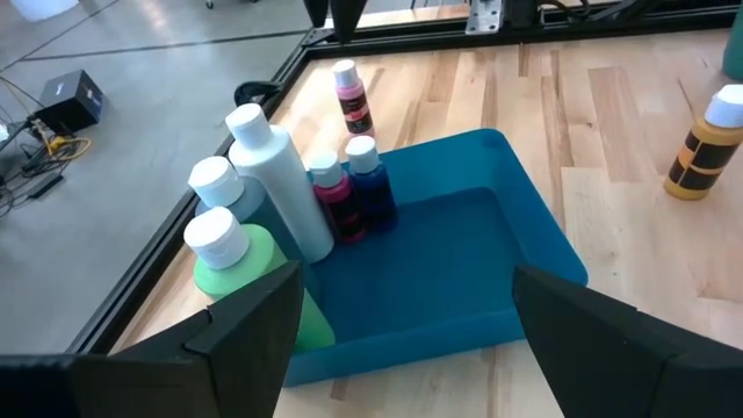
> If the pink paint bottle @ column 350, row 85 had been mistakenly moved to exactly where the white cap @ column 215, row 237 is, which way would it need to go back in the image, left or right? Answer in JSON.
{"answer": "right"}
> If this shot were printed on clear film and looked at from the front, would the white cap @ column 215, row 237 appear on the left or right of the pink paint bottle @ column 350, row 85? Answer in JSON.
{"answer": "left"}
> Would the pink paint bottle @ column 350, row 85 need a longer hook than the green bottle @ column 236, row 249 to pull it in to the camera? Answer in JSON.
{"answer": "yes"}
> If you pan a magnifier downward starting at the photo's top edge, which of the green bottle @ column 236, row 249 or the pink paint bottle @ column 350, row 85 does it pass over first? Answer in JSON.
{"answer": "the pink paint bottle"}
